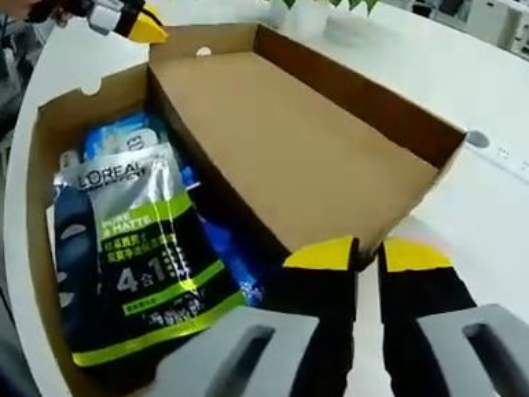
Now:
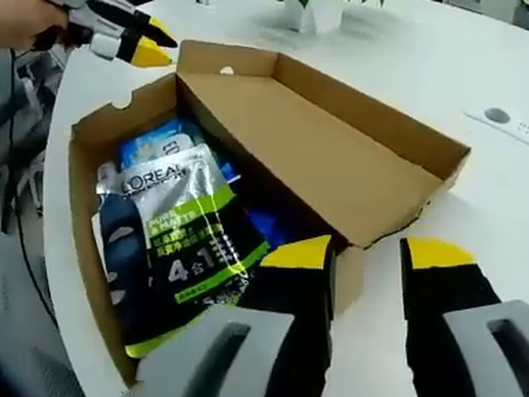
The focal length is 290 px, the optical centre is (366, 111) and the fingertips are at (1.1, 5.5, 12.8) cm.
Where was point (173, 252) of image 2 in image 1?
[124, 259]
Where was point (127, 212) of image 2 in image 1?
[81, 208]
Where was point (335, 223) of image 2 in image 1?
[289, 242]
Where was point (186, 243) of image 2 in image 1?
[137, 251]
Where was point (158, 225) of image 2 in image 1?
[111, 228]
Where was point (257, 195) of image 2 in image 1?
[214, 207]
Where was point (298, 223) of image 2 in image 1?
[252, 243]
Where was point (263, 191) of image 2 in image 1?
[220, 203]
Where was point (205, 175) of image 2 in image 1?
[164, 177]
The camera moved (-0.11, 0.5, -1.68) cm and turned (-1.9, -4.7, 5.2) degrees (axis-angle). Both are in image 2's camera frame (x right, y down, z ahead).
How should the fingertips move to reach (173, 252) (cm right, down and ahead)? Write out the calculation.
Same point in image 1: (124, 259)
Lens distortion: too large to triangulate
Estimated depth ≈ 13.8 cm
Right of the camera ≈ -12.3 cm
Down from the camera ≈ 8.9 cm
From the fingertips = (right, down, depth) - fingertips = (-12.3, 8.9, 13.8) - (1.1, 5.5, 12.8) = (-13.4, 3.4, 1.0) cm
Would closing now pinch that exact spot? no
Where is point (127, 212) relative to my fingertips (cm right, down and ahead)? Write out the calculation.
Same point in image 1: (81, 208)
Lens distortion: too large to triangulate
Estimated depth ≈ 15.1 cm
Right of the camera ≈ -17.9 cm
Down from the camera ≈ 7.5 cm
From the fingertips = (right, down, depth) - fingertips = (-17.9, 7.5, 15.1) - (1.1, 5.5, 12.8) = (-19.0, 2.0, 2.3) cm
Would closing now pinch that exact spot? no
